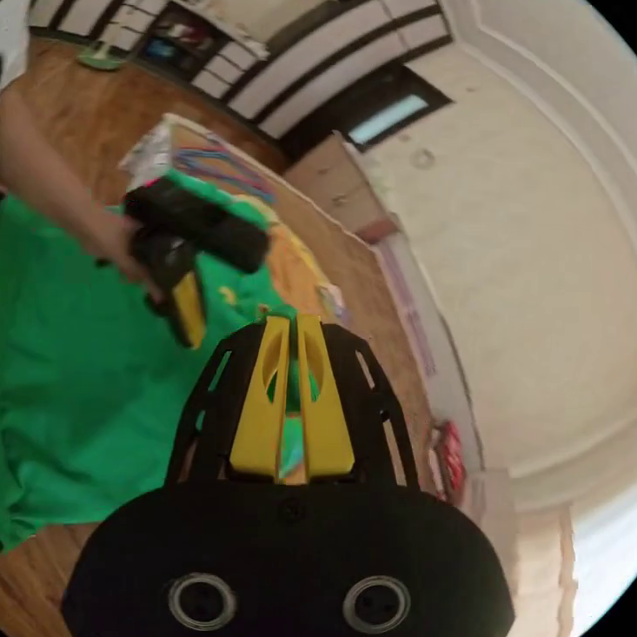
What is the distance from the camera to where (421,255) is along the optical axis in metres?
2.270

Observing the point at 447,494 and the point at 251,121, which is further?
the point at 251,121

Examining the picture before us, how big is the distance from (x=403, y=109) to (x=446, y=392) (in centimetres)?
325.1

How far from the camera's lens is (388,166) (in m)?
2.413

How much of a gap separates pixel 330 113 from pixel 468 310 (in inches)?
120.55

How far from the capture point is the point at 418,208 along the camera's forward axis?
89.49 inches

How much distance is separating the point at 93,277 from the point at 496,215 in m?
2.784

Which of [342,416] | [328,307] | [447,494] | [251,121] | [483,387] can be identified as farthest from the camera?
[251,121]

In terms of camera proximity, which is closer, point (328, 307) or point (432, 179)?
point (328, 307)

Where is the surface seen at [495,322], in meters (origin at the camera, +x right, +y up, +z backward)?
(1.621, -0.042, -1.910)

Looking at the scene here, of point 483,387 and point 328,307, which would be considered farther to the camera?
point 483,387

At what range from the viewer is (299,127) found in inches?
114.71

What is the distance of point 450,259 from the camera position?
213.0 cm

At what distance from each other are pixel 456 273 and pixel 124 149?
2816 millimetres

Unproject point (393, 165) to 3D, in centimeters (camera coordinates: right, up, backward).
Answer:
(88.5, 170.8, -238.7)

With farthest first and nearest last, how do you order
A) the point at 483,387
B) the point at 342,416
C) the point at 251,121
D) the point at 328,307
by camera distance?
the point at 251,121
the point at 483,387
the point at 328,307
the point at 342,416

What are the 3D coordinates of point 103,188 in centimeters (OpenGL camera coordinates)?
(-109.4, 68.8, -83.4)

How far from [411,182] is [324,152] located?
39.09 inches

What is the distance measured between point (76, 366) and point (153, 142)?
83.2 centimetres

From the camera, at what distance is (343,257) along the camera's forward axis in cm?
155.1

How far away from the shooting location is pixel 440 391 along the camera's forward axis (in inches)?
83.45

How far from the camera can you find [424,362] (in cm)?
220.9

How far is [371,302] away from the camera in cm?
166.1
